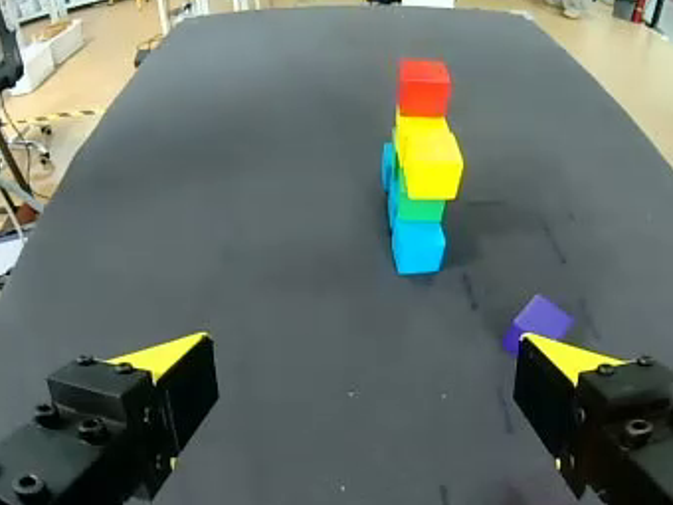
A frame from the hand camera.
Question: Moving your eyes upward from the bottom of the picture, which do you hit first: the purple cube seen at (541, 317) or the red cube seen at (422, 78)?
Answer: the purple cube

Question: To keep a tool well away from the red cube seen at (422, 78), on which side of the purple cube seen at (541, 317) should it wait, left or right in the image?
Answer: right

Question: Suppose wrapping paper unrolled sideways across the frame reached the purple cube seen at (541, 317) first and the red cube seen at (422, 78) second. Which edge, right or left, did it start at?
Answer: right

